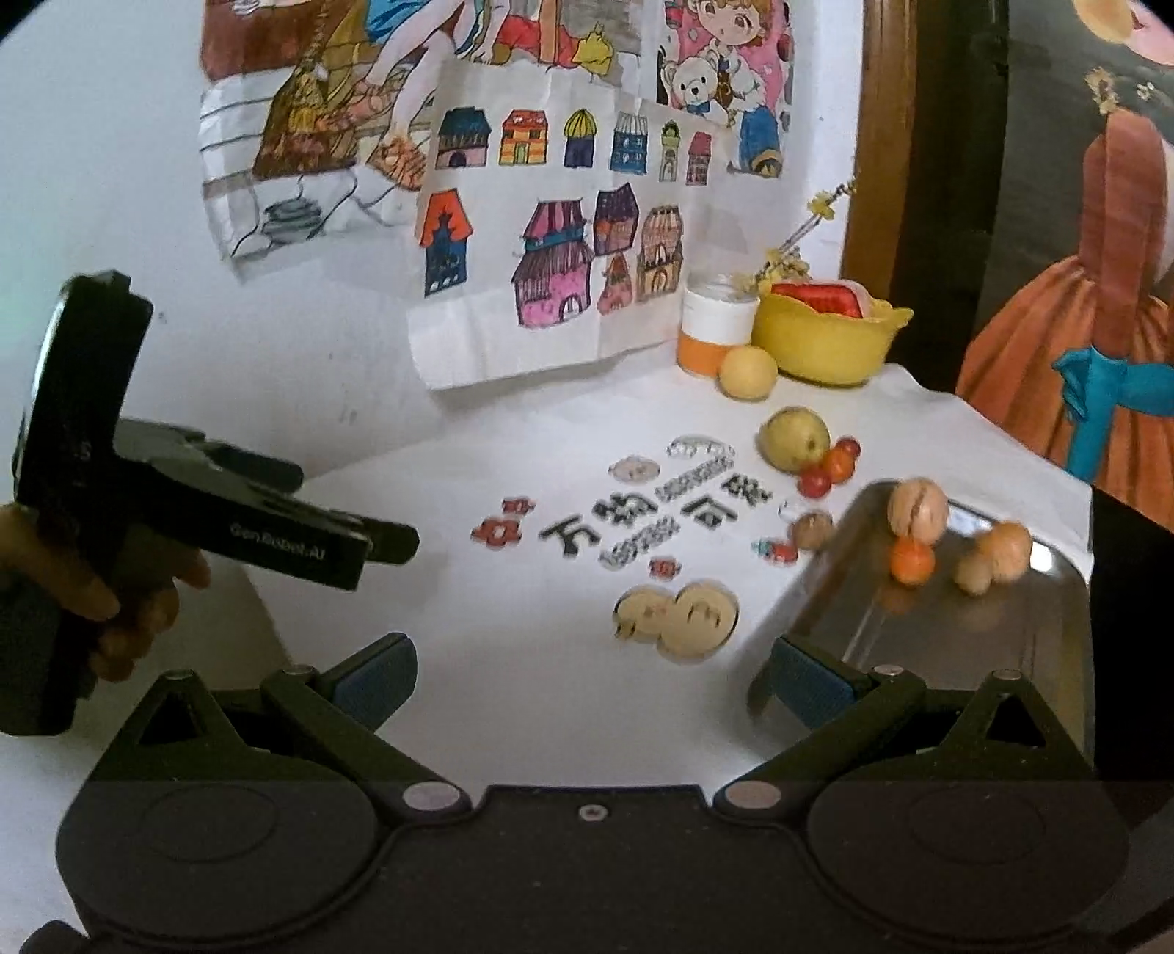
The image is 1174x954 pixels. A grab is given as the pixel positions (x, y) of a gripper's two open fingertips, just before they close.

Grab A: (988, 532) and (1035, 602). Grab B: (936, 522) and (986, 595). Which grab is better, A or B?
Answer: A

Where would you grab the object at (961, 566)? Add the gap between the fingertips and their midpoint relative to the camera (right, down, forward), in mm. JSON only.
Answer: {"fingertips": [[966, 539], [1007, 593]], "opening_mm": 59, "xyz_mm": [277, 41, 312]}

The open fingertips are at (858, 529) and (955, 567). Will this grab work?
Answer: No

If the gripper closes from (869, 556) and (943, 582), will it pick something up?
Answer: Yes

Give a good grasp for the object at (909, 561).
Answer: [[871, 552], [941, 591]]

